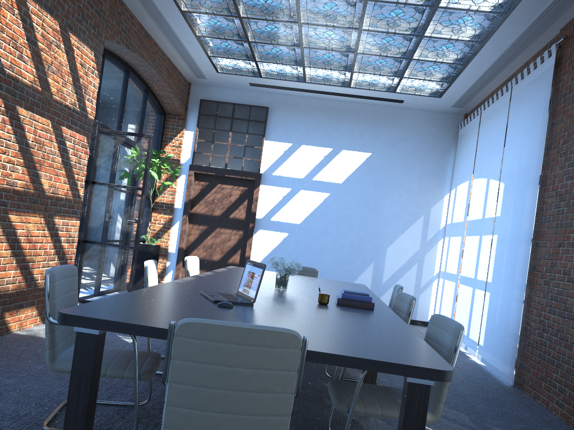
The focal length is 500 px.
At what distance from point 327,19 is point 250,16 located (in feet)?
3.22

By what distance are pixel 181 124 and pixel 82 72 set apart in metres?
4.04

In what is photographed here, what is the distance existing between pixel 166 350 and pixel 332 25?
5.40 m

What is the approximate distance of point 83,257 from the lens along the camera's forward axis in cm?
699

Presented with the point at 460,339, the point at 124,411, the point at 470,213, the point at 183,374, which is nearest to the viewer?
the point at 183,374

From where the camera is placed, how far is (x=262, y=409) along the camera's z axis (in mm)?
1993

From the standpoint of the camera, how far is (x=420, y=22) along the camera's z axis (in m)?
5.85

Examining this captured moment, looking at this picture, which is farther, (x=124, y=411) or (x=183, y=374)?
(x=124, y=411)

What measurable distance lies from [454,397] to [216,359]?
11.4 feet

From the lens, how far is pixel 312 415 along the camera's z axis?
3.69 meters

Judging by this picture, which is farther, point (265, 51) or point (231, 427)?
point (265, 51)

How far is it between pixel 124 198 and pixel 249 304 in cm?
436

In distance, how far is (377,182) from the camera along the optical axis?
9.33 meters

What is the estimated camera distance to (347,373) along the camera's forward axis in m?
5.06

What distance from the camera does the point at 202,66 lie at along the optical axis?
27.9 ft

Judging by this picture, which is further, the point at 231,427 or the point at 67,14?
the point at 67,14

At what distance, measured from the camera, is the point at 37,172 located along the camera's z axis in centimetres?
493

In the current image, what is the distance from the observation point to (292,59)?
7.60 meters

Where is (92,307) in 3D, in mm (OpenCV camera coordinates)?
(-967, 360, 2473)

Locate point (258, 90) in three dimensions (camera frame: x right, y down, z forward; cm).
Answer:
(-54, -275, 949)

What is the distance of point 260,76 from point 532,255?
211 inches

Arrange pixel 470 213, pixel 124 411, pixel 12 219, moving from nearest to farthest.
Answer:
pixel 124 411
pixel 12 219
pixel 470 213

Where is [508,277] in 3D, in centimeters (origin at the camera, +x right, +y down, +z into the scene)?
(262, 51, 586)
